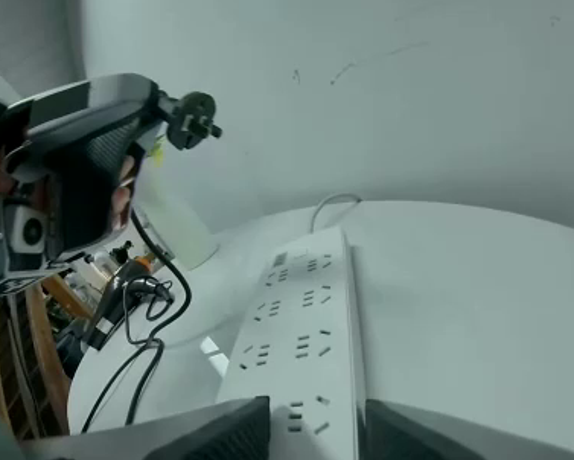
Estimate the distance between the camera and the plug at pixel (x=191, y=122).
Answer:
12.8 centimeters
Can you see whether the point at (x=285, y=185) or the point at (x=216, y=360) is farther from the camera?
Answer:
the point at (x=285, y=185)
What's the camera depth reading for the point at (x=515, y=224)?
Answer:
17.9 centimeters
Looking at this photo, what's the depth of the point at (x=459, y=288)?
Answer:
15.4 centimeters
distance from camera to the point at (x=491, y=189)?
Answer:
22.1 centimeters
Which is the far one, the point at (x=224, y=95) or the point at (x=521, y=305)?
Answer:
the point at (x=224, y=95)
Report the point-to-point distance between the plug at pixel (x=191, y=122) and the point at (x=216, y=360).
Answer:
21.5 centimeters
Roughly how far is the point at (x=459, y=288) from the point at (x=515, y=224) in the actual scene?
Answer:
11.7 centimeters
